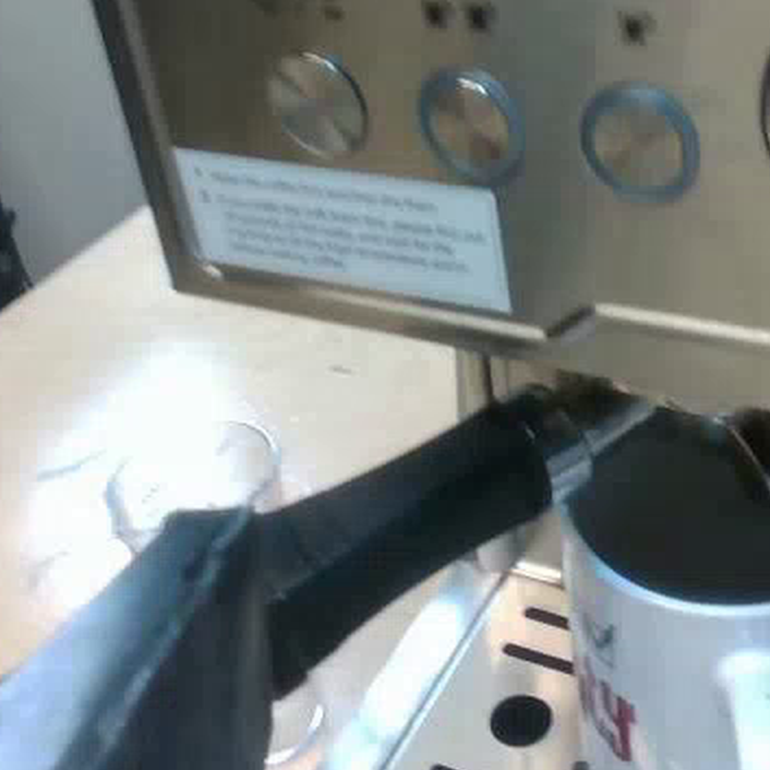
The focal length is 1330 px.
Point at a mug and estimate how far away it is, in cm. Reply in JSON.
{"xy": [677, 566], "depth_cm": 29.9}
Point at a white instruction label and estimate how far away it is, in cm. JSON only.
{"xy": [275, 217], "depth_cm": 25.2}
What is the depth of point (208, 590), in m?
0.105
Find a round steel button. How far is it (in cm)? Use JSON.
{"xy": [313, 97], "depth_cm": 23.3}
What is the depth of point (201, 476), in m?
0.575
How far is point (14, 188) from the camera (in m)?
1.396
